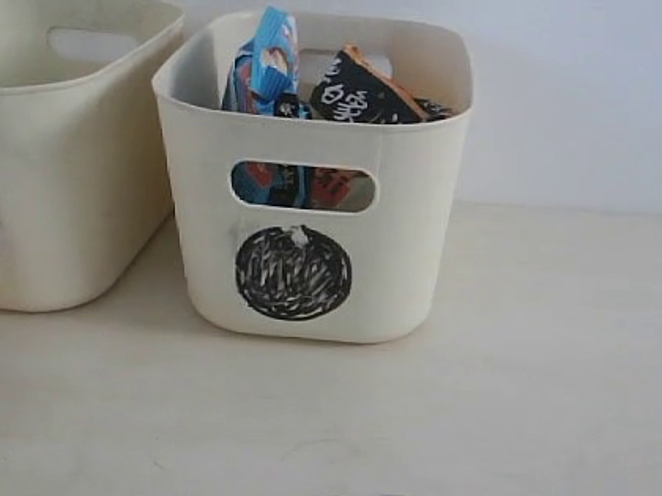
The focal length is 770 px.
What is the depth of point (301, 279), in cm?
44.6
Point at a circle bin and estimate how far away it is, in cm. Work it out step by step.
Pixel: (379, 252)
Edges: (168, 164), (454, 188)
Size in pixels = √((454 − 168)² + (188 − 164)²) = 287 px
Real size ≈ 15.8 cm
Depth = focal length × real size / size in pixels = 770 × 15.8 / 287 = 42.4 cm
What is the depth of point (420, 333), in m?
0.497
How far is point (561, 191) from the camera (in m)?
0.655
